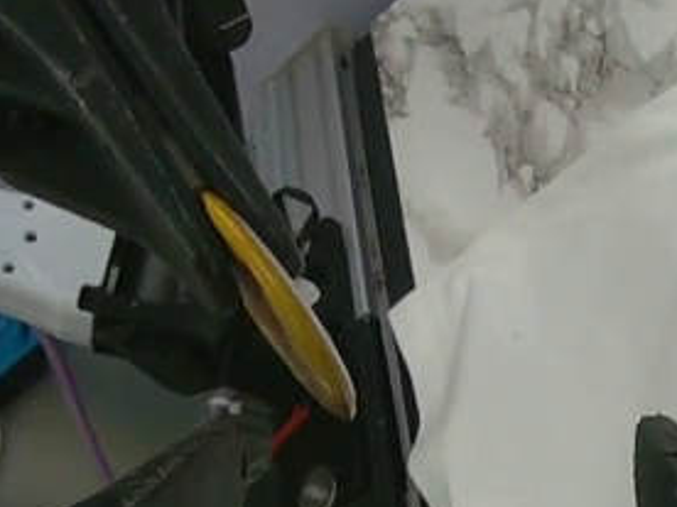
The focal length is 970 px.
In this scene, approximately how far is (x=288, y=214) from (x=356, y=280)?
0.222 feet

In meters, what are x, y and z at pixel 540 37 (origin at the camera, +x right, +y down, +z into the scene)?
(0.118, -0.125, 0.556)

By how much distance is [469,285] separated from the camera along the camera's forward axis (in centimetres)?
50.8

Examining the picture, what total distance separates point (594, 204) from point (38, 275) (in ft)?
0.893

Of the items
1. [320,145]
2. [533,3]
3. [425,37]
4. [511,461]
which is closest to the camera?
[511,461]

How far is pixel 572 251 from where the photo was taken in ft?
1.517

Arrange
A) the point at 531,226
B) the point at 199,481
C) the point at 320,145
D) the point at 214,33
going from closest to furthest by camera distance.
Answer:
the point at 199,481 < the point at 214,33 < the point at 531,226 < the point at 320,145

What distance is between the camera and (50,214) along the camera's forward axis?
498 millimetres

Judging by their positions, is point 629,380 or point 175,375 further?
point 175,375

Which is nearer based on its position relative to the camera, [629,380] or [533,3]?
[629,380]

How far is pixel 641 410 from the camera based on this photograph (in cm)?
39.3

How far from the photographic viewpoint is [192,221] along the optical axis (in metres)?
0.146

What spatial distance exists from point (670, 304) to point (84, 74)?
0.317 meters

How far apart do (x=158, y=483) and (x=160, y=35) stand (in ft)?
0.228

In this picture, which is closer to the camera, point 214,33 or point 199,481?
point 199,481

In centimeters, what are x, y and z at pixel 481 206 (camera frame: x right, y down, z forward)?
(8.1, -2.6, 53.5)

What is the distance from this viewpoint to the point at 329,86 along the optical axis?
0.719 metres

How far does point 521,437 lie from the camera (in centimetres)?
43.4

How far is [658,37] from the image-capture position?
0.480 m

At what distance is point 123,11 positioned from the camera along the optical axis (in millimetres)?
151

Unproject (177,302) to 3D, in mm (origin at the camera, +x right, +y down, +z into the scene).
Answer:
(-79, 25, 497)

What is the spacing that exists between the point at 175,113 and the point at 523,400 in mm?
327

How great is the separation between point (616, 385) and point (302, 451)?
0.213 meters
